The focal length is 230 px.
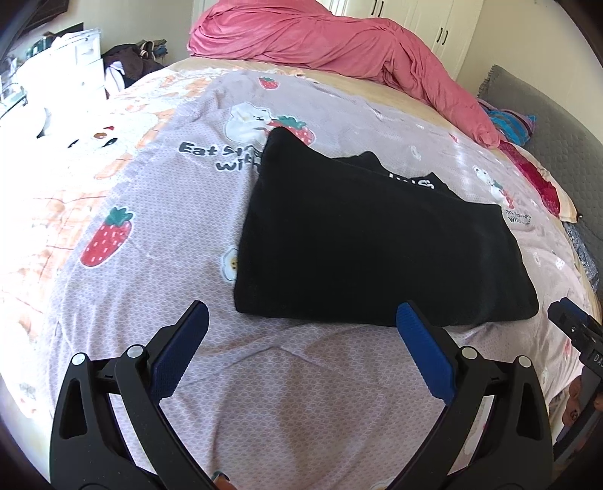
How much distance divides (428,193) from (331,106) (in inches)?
12.01

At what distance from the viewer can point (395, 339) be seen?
0.568 feet

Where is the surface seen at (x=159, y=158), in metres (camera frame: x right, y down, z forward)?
(-0.187, -0.108, 0.252)

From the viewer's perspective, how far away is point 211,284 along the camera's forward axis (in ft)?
0.569

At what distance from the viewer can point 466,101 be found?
2.559 feet

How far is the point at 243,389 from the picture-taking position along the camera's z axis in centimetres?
12.9

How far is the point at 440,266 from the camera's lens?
8.60 inches

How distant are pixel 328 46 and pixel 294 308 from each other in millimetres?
1082

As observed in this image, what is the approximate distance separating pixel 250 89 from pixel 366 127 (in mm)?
277

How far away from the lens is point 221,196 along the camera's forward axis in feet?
0.773

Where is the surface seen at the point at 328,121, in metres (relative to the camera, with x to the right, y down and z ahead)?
(0.054, -0.232, 0.408)

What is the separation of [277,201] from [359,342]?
0.488 ft

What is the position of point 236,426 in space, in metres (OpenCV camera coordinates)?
(-0.042, 0.121, 0.110)

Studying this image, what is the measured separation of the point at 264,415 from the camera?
11.9 cm

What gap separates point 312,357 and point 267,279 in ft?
0.220

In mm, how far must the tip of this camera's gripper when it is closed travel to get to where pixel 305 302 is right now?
41

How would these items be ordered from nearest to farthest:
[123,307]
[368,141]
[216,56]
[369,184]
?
[123,307], [369,184], [368,141], [216,56]

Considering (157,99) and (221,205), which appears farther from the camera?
(157,99)

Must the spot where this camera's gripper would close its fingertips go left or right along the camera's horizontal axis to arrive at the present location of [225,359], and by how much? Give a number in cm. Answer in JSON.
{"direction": "left", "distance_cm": 5.2}

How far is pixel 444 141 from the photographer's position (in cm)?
52.6

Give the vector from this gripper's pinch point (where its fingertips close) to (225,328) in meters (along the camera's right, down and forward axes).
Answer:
(-0.055, 0.029, 0.023)

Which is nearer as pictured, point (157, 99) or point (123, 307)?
point (123, 307)

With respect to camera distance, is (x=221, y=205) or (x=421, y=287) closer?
(x=421, y=287)

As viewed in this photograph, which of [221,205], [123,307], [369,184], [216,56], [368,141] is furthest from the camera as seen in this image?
[216,56]

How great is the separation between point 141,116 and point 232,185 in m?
0.328

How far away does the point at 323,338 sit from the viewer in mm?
164

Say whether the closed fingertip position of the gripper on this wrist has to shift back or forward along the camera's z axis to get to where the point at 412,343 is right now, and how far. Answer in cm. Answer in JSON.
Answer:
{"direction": "back", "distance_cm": 4.4}
